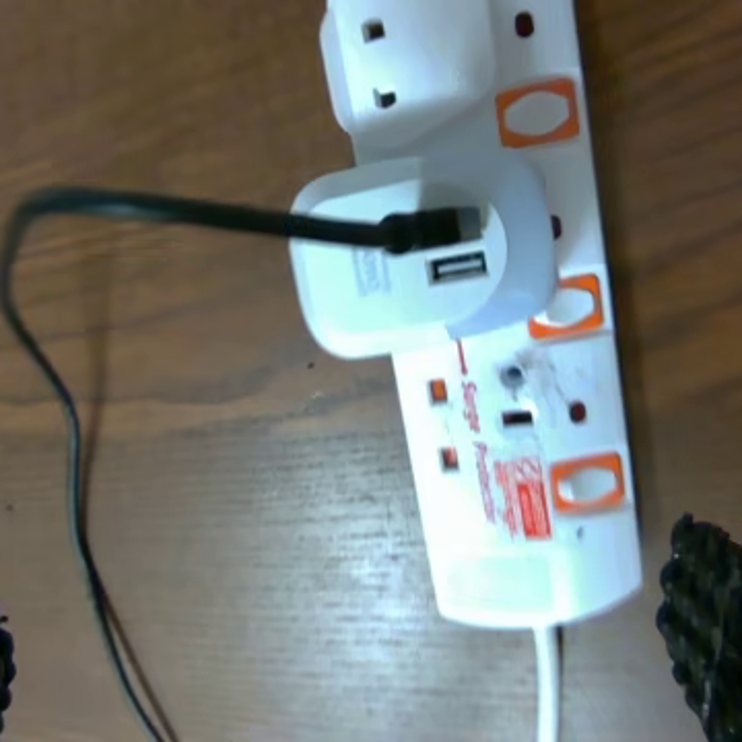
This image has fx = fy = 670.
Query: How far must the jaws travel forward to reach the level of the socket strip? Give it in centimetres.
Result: The socket strip: 10.5 cm.
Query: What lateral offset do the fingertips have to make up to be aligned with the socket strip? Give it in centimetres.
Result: 6.1 cm to the right.
